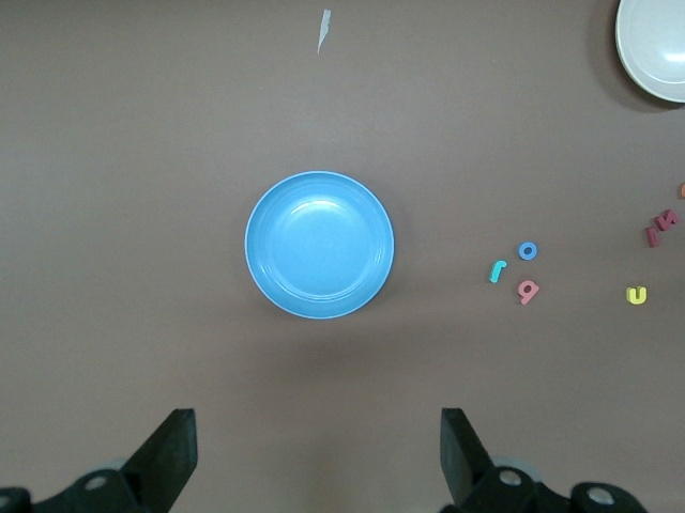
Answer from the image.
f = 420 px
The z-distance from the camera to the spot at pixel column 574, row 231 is 22.5 inches.
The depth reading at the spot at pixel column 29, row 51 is 20.9 inches.
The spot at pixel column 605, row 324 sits 23.3 inches from the camera.
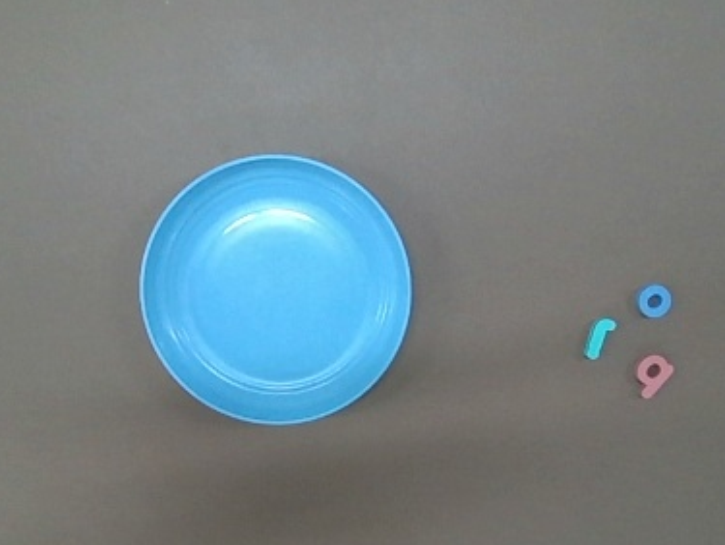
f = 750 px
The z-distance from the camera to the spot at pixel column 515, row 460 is 23.2 inches.
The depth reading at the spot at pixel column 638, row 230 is 22.8 inches.
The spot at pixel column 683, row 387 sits 23.3 inches from the camera.
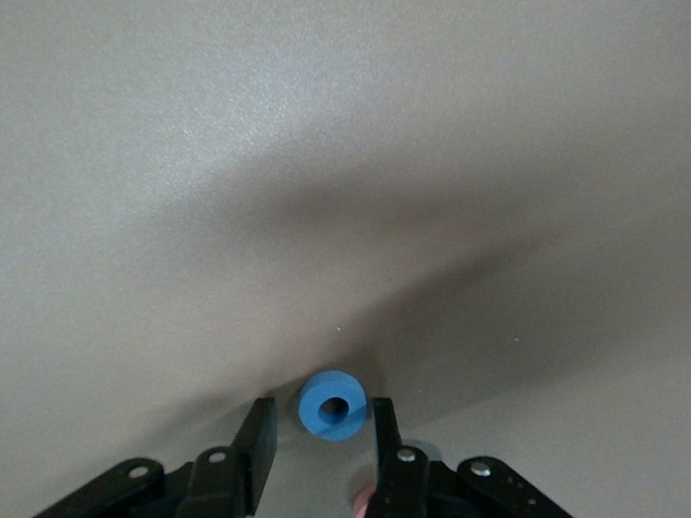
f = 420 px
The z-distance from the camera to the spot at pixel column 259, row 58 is 5.1 inches.
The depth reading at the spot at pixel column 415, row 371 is 6.2 inches.
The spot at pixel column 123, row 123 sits 5.2 inches from the camera.
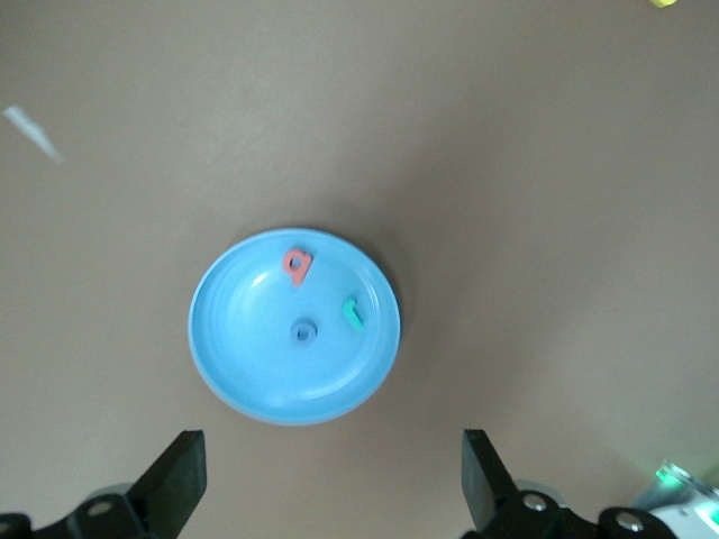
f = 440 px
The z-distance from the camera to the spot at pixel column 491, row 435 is 19.3 inches.
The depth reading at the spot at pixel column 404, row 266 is 16.9 inches.
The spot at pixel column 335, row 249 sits 15.9 inches from the camera.
